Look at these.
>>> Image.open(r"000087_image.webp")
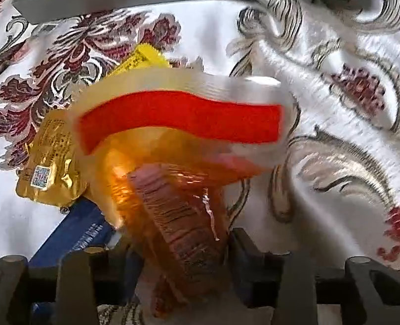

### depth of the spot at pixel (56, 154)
212 mm

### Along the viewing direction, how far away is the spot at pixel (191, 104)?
105 mm

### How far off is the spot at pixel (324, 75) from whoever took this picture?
196 mm

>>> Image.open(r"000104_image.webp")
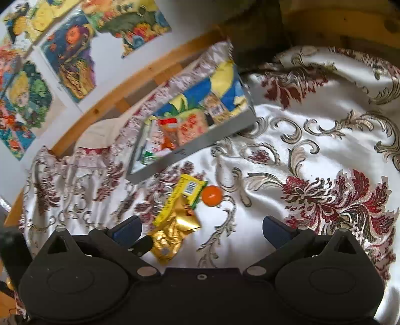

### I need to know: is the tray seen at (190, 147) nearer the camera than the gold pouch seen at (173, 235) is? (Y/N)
N

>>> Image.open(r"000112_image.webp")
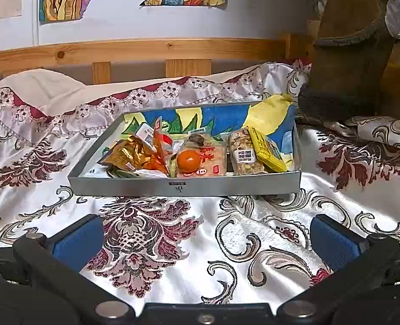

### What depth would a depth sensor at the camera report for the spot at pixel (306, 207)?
421 mm

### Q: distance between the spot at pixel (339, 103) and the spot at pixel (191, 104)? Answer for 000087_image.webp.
109 mm

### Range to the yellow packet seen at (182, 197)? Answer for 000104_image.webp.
313 mm

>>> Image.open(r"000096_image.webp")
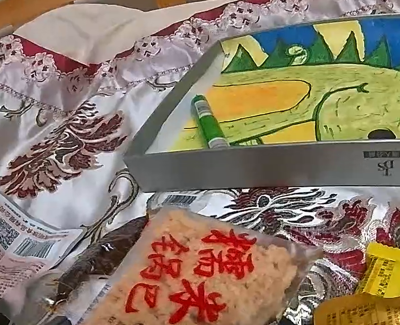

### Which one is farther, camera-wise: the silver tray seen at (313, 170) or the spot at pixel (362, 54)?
the spot at pixel (362, 54)

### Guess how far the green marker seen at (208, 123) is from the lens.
309 mm

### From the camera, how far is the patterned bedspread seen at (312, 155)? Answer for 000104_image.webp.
248 mm

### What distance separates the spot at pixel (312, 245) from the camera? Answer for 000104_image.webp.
72 mm

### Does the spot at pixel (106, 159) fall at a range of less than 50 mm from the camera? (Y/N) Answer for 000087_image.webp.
N

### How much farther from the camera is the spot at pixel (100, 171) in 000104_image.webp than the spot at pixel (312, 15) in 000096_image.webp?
186 mm

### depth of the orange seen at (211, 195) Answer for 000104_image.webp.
300 mm

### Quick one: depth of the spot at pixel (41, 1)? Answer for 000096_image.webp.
553 mm

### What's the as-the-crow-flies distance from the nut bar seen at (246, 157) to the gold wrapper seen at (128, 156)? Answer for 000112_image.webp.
178 mm

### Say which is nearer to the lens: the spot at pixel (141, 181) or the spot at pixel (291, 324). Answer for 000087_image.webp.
the spot at pixel (291, 324)

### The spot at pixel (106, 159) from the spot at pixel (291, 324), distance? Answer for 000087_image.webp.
74 mm

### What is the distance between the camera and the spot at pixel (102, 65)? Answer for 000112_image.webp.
764 mm

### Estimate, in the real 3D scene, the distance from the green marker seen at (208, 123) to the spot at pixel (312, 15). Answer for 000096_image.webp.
250 mm

